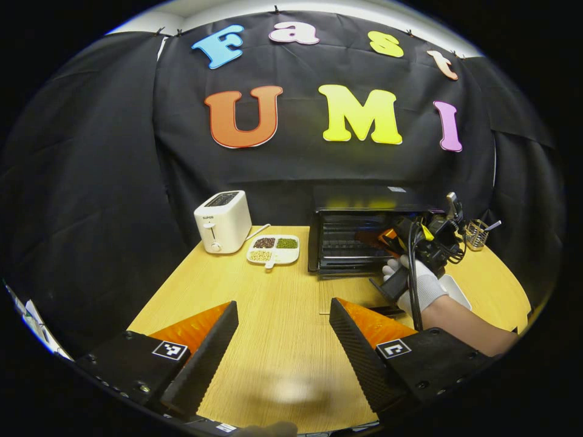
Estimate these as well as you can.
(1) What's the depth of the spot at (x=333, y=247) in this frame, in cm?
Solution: approx. 49 cm
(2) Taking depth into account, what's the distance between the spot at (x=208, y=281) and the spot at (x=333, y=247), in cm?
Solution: approx. 34 cm
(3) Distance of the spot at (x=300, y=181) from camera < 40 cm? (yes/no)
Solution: no
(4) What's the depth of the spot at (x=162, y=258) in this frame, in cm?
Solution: approx. 68 cm
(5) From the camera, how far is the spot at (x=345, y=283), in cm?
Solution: approx. 42 cm
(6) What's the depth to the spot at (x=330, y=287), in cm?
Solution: approx. 42 cm
